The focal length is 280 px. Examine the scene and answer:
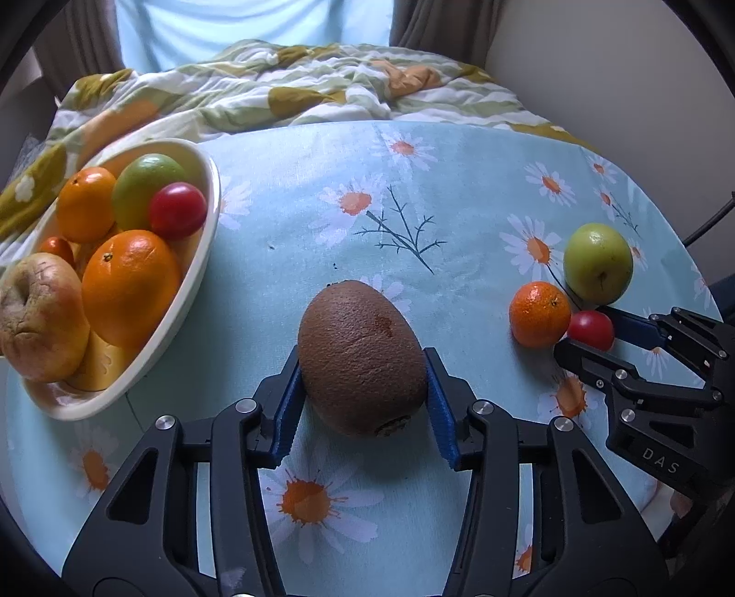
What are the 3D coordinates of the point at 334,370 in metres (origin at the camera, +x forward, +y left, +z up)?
(0.093, 0.011, -0.030)

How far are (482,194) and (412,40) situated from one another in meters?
1.249

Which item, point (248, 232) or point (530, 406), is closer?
point (530, 406)

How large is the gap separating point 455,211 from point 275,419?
0.534 ft

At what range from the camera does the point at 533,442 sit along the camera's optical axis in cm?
6.2

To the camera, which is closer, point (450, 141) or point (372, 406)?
point (372, 406)

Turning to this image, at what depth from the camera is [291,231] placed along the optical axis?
161 mm

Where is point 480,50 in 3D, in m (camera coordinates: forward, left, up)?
(0.891, -0.527, 1.056)

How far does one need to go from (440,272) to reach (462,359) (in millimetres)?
50

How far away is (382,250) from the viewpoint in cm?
15.9

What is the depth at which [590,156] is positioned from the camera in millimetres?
269

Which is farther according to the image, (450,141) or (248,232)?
(450,141)

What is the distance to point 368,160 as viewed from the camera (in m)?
0.197

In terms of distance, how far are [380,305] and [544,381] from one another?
10.7 centimetres

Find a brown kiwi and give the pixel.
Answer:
(361,358)

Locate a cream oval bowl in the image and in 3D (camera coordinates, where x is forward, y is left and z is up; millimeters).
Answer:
[202, 257], at (108, 70, 10)

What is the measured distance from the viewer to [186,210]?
0.111 metres

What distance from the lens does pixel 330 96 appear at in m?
0.510

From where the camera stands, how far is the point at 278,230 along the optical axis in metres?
0.160
